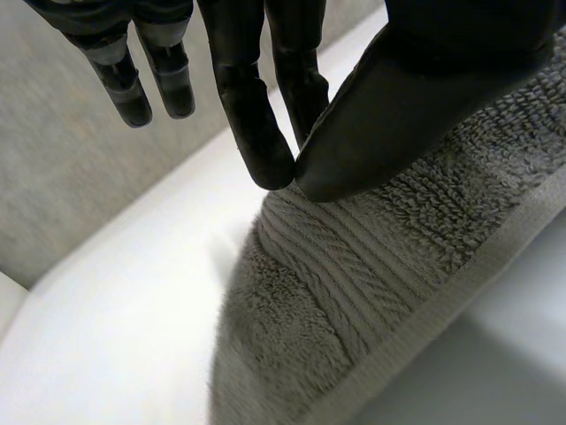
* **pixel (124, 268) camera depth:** 384 millimeters
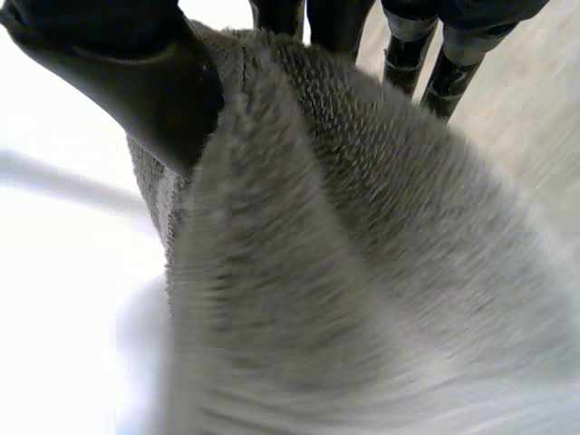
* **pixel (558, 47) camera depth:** 585 millimeters
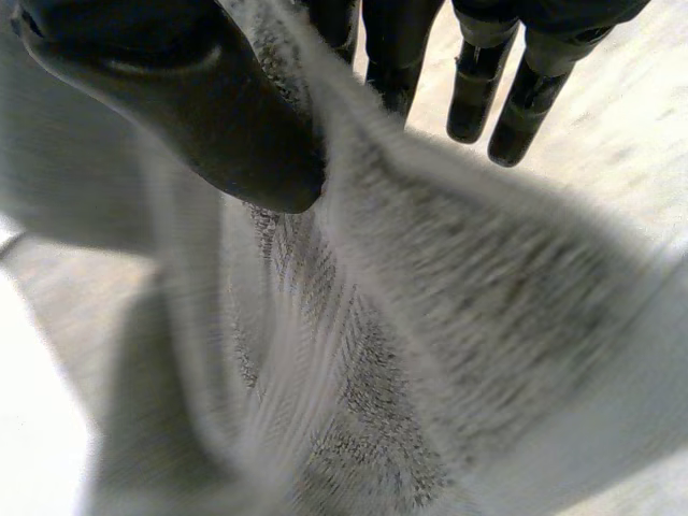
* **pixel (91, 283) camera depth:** 782 millimeters
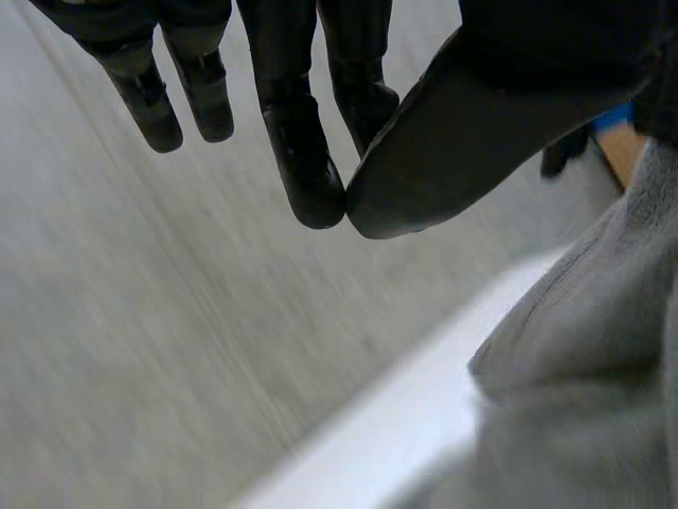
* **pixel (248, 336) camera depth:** 674 millimeters
